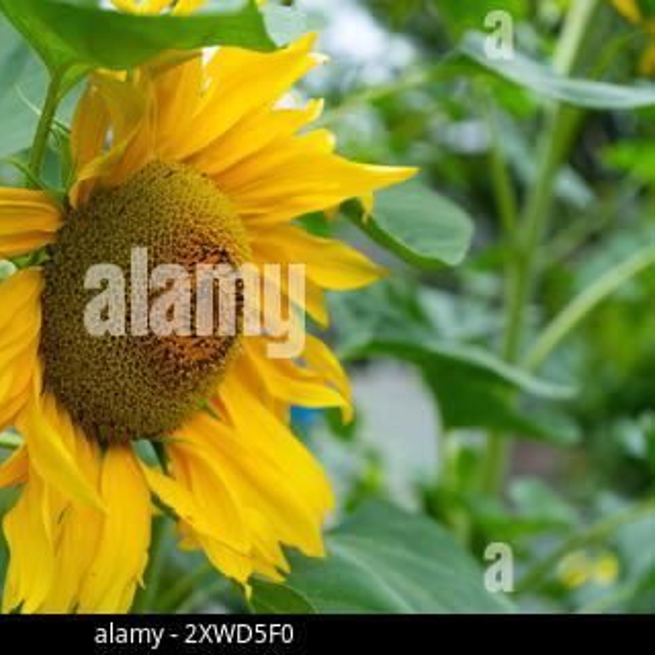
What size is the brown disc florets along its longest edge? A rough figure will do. About 11 cm
